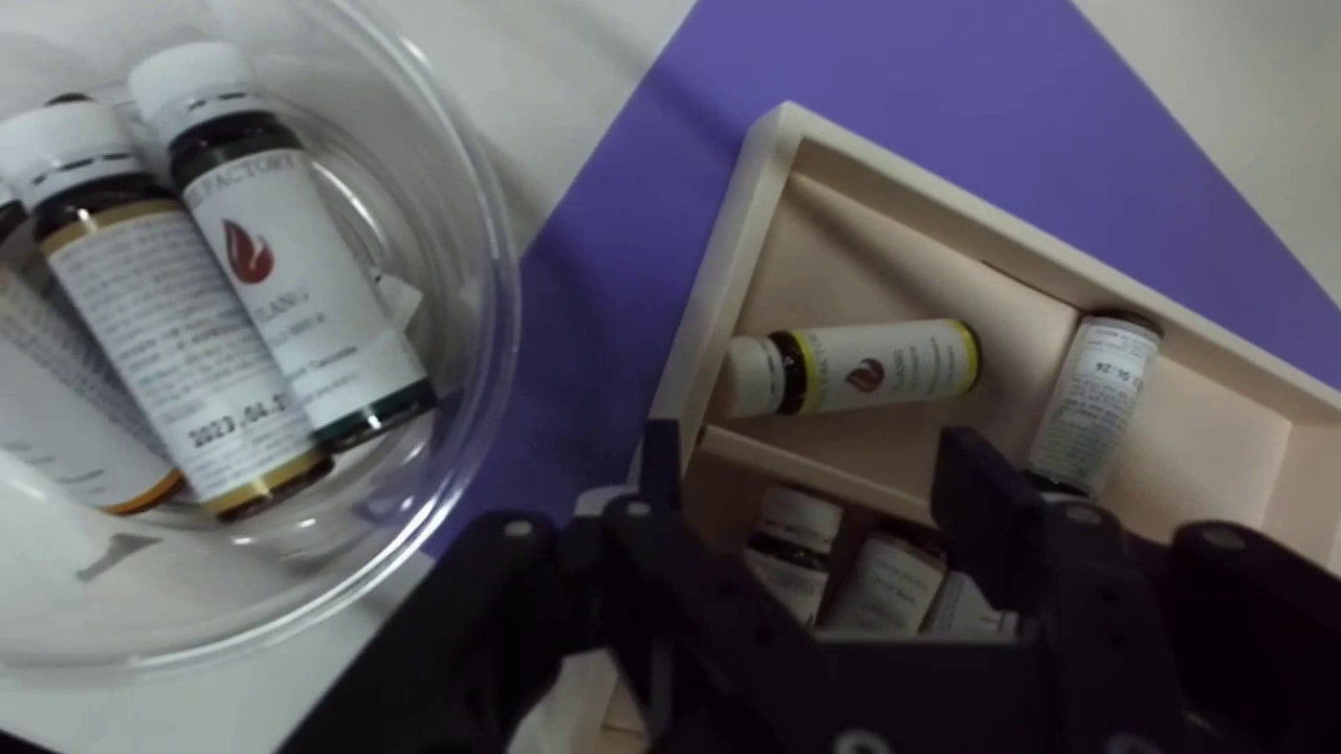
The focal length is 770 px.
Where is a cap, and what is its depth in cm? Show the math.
Location: (67, 145)
Opposite edges: (50, 106), (77, 185)
Size in pixels = sqrt((77 - 50)^2 + (185 - 106)^2) = 83 px
True size ≈ 1.4 cm
Depth = focal length * true size / size in pixels = 770 * 1.4 / 83 = 13.0 cm
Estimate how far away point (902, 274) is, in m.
0.236
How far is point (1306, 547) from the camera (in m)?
0.283
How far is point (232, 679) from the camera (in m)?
0.186
